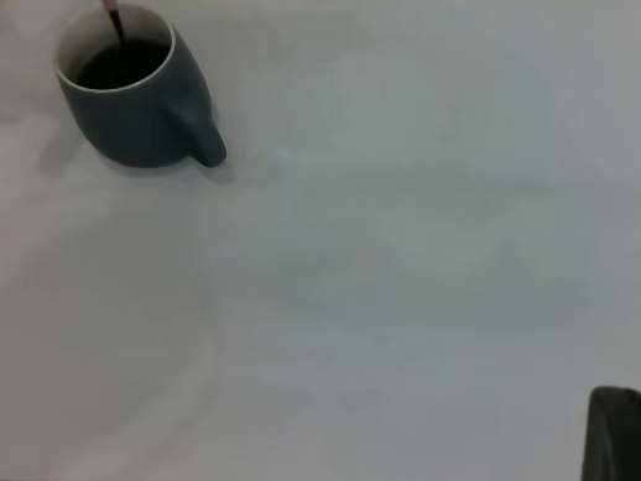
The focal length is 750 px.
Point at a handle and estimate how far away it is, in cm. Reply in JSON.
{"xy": [186, 115], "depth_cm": 53.5}
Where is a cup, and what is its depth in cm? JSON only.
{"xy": [150, 123], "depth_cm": 53.8}
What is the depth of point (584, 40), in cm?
65.6
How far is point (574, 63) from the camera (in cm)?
64.2
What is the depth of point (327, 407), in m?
0.49
